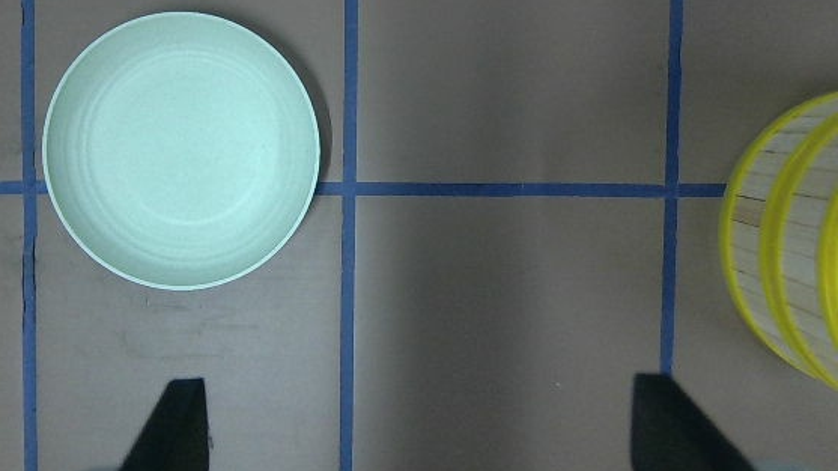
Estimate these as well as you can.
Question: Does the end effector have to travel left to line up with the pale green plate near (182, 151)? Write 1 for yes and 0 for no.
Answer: 1

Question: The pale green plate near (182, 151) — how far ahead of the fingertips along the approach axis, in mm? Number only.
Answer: 365

